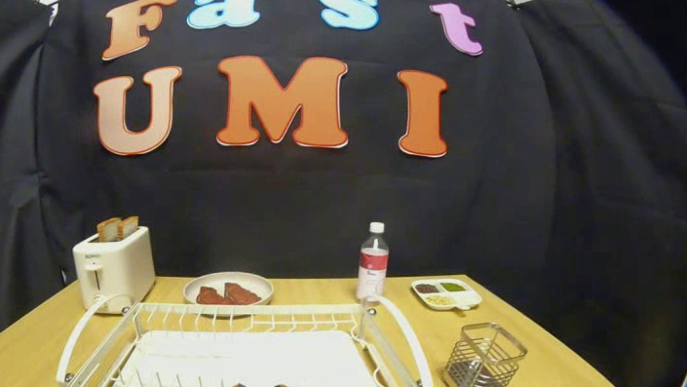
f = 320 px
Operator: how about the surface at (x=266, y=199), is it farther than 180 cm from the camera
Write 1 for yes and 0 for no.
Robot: 0
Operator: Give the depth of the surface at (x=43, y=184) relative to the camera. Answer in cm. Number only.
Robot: 67.0
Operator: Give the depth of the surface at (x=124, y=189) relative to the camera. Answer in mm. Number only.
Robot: 767
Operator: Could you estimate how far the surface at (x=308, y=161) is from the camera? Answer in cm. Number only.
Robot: 85.7
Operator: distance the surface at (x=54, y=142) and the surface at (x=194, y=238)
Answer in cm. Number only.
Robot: 60.0
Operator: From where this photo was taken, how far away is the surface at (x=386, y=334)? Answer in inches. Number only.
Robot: 20.3
